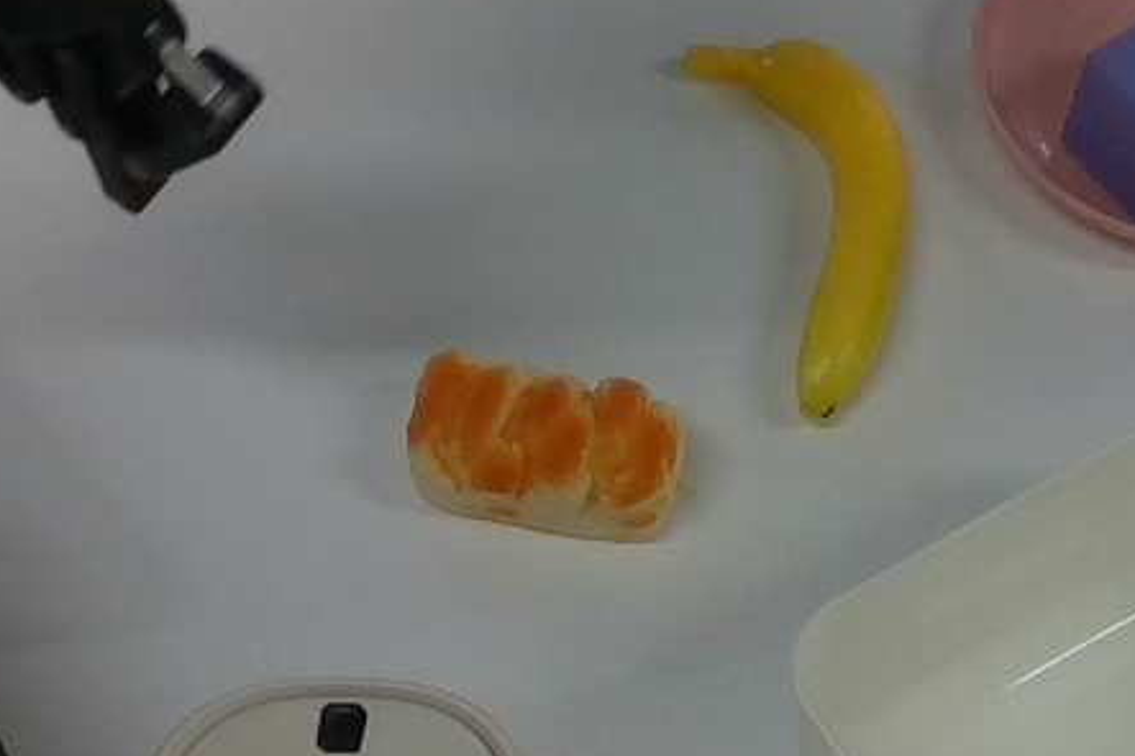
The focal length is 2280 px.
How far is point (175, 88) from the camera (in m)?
0.705
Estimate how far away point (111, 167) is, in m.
0.774
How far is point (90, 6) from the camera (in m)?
0.661
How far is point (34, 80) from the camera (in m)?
0.731
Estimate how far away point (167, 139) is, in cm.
72.1
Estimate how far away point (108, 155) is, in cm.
75.9
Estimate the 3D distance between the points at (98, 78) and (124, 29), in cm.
3.6
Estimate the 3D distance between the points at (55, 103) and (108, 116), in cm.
2.9
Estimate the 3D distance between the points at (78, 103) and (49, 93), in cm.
1.5
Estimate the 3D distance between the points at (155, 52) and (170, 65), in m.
0.006
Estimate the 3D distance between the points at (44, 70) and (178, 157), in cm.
5.0
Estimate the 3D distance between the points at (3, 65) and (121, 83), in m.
0.064
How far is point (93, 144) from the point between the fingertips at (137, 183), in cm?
3.6
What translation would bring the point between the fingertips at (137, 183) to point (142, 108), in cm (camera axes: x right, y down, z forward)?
1.4, -1.6, -4.8
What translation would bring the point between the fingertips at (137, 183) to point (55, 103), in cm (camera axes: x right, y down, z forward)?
-1.4, -1.7, -5.2
